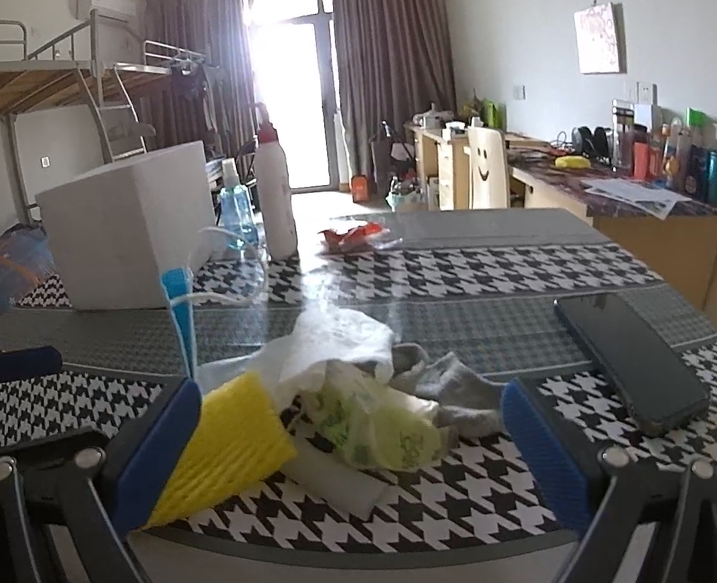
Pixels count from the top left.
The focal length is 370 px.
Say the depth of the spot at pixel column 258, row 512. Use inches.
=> The depth of the spot at pixel column 258, row 512 is 6.3 in.
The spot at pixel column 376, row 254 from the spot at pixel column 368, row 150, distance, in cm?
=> The distance of the spot at pixel column 376, row 254 from the spot at pixel column 368, row 150 is about 333.5 cm.
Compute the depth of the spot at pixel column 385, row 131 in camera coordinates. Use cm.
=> Measured from the camera, the spot at pixel column 385, row 131 is 301.5 cm away.
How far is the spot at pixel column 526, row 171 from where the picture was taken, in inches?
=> Seen from the camera, the spot at pixel column 526, row 171 lies at a depth of 34.4 in.
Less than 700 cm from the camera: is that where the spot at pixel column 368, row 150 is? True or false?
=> true
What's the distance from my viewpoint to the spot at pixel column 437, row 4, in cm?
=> The estimated depth of the spot at pixel column 437, row 4 from the camera is 278.7 cm.
